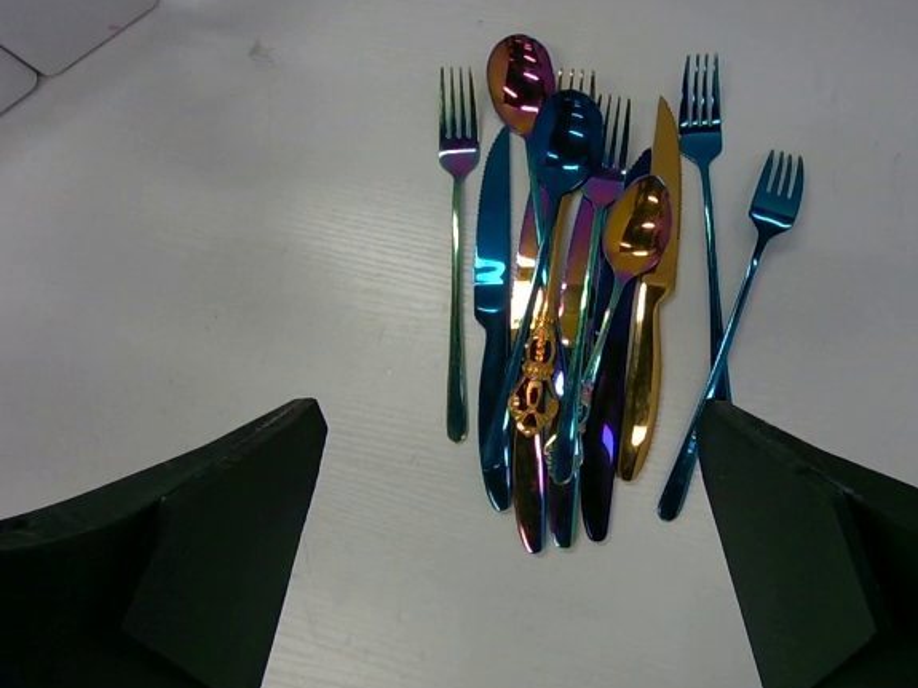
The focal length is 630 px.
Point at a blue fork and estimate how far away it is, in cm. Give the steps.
Location: (775, 208)
Edge pixels: (670, 520), (791, 156)
Apparent size = sqrt((791 - 670)^2 + (520 - 156)^2) = 384 px
True size: about 20.5 cm
Distance from the camera = focal length * true size / apparent size = 630 * 20.5 / 384 = 33.6 cm
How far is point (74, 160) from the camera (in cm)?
38.9
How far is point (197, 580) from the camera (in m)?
0.092
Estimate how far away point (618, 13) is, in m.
0.375
